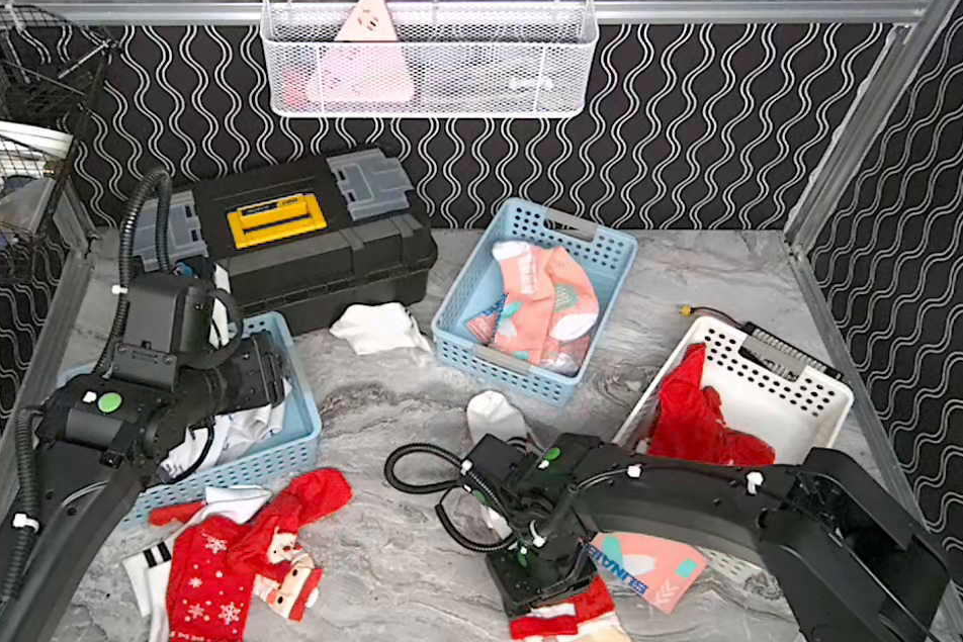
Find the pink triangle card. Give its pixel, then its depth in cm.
(365, 64), 88.2 cm
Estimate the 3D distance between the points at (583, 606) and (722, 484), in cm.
37.5
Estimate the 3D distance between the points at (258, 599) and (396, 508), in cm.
19.3
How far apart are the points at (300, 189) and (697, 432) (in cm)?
59.4
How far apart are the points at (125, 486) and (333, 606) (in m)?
0.44
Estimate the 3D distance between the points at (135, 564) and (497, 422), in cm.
47.0
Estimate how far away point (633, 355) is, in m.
1.09
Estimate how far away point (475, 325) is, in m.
1.09
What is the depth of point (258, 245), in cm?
97.6
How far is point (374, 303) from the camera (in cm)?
108.3
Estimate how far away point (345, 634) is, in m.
0.84
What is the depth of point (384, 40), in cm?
90.8
